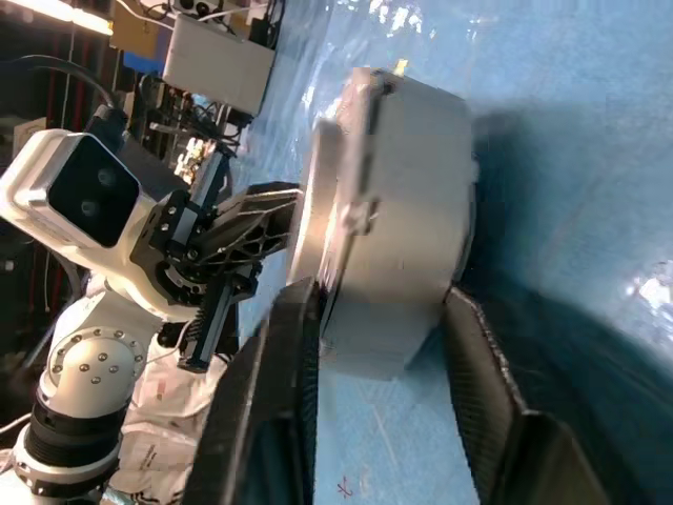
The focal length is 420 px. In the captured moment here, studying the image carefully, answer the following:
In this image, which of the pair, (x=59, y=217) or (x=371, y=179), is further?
(x=59, y=217)

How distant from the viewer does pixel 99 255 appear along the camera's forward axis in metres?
0.187

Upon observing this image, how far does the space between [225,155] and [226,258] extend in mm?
68

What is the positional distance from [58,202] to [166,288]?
2.27 inches

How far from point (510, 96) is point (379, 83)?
48 mm

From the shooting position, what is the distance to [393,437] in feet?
0.452

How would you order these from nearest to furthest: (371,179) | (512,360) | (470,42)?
(512,360), (371,179), (470,42)

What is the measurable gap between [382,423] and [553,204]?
94 mm

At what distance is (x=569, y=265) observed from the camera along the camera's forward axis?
0.291 ft

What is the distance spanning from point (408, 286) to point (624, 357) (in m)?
0.041

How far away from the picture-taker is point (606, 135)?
8.8 centimetres

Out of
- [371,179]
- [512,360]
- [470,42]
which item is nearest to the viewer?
[512,360]

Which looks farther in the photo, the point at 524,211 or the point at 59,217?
the point at 59,217

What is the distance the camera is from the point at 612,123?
3.42 inches

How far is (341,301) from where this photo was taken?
90mm

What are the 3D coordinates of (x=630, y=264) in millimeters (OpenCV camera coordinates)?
(56, 2, 78)

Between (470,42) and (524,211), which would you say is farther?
(470,42)

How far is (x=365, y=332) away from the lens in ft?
0.311

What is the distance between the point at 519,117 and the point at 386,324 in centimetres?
6.9

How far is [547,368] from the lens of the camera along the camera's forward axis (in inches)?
2.49

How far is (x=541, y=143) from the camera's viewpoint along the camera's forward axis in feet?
0.340

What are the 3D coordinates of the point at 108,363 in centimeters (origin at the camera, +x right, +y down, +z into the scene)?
(-14.0, 6.8, 26.2)

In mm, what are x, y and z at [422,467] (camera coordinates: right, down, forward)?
(27, 62, 121)
